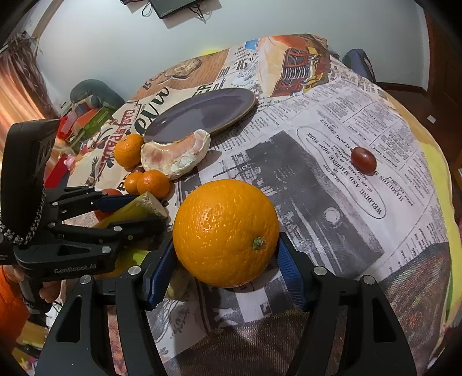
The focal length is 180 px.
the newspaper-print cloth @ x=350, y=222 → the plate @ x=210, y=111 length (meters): 0.264
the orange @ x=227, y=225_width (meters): 0.059
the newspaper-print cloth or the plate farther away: plate
